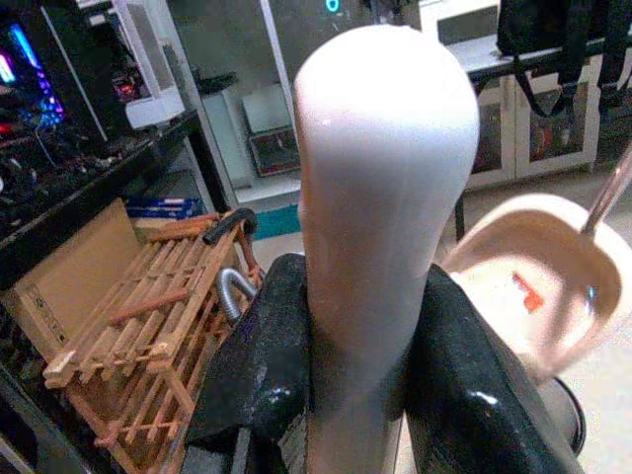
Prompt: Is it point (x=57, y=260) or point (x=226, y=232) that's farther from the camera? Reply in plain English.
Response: Point (x=226, y=232) lies farther out.

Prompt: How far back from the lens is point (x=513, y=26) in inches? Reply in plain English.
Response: 35.8 inches or so.

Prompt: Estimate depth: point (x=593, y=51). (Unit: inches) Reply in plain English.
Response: The depth is 33.1 inches.

